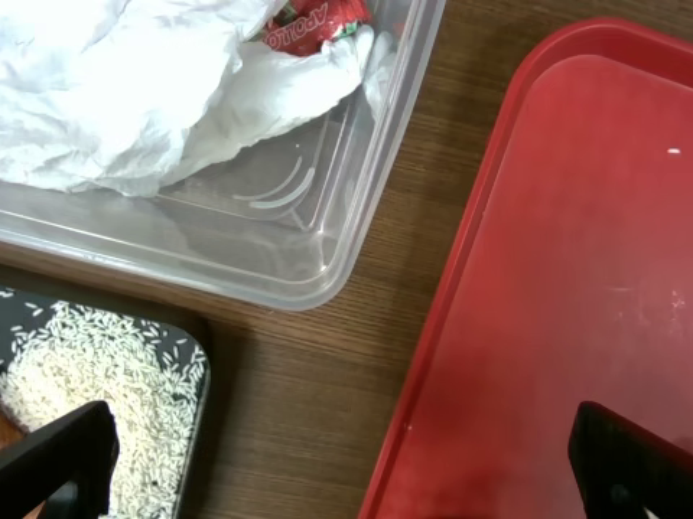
Prompt: I'm checking: the spot at pixel (467,392) further than 4.9 inches from the camera?
Response: Yes

Prompt: Looking at this photo, what's the depth of the spot at pixel (352,277), in inches? Just the number.
Response: 10.4

Prompt: Where along the depth axis is the spot at pixel (596,103), counting from the camera, in inches? Just the number.
Response: 9.7

Prompt: How far is the spot at pixel (480,467) from me, looking through this camera, in inches? Just the number.
Response: 11.4

Prompt: What's the 3D distance the spot at pixel (436,323) to the spot at pixel (253,327), in inches? Just the number.
Response: 4.1

Prompt: Please report the distance between the lens and the spot at pixel (436,323). Measure in inches. Just the number.
Response: 10.4

Prompt: What's the depth of the spot at pixel (253,327) in this frame, in inches? Just the number.
Response: 10.5

Prompt: If I'm looking through this camera, how far away is the spot at pixel (250,495), in inches? Just the number.
Response: 11.4

